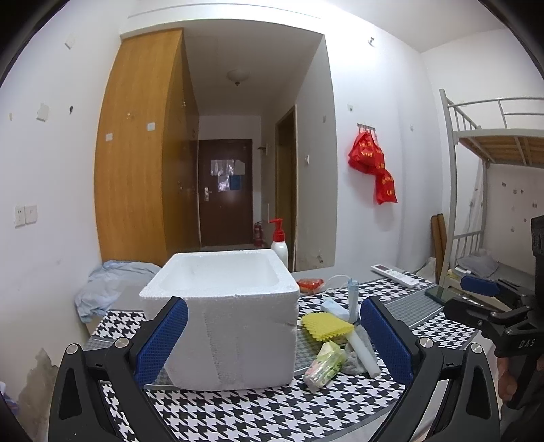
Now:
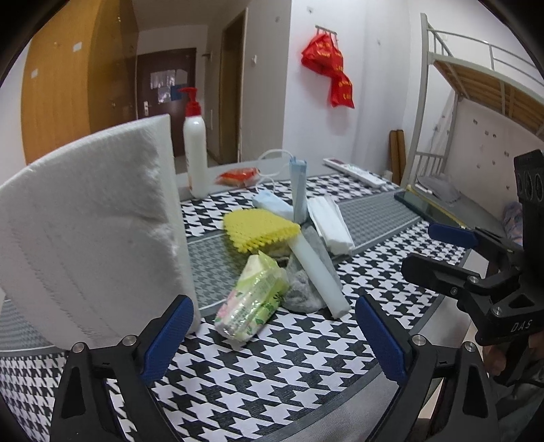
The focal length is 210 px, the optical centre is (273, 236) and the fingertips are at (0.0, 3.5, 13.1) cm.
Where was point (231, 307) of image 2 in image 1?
[314, 368]
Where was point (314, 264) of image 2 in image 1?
[361, 348]
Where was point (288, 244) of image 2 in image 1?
[345, 336]
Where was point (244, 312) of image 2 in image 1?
[322, 371]
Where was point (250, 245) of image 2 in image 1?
[324, 337]
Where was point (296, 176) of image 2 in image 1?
[352, 293]
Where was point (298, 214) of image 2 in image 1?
[352, 317]
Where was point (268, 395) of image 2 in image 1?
[331, 415]
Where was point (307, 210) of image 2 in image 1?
[358, 313]
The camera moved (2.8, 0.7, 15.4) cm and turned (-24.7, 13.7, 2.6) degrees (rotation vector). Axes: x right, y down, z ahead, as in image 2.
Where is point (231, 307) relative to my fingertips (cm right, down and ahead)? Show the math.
In image 1: (314, 368)
Lens distortion: too large to triangulate
Depth by eye: about 15.2 cm
Right of the camera: about -3.3 cm
Down from the camera: about 5.4 cm
From the fingertips = (right, down, depth) - fingertips = (-3.3, 5.4, 15.2) - (0.0, 3.5, 13.1) = (-3.3, 1.9, 2.1) cm
Would closing now pinch that exact spot? no
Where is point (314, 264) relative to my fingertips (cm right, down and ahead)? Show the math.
In image 1: (361, 348)
Lens distortion: too large to triangulate
Depth by eye: about 21.0 cm
Right of the camera = (x - centre x) * depth / focal length = (314 - 273) * 21.0 / 210 = 4.1 cm
Down from the camera = (y - centre y) * depth / focal length = (264 - 236) * 21.0 / 210 = 2.8 cm
From the fingertips = (right, down, depth) - fingertips = (4.1, 2.8, 21.0) - (0.0, 3.5, 13.1) = (4.1, -0.7, 7.9) cm
Would closing now pinch that exact spot? no
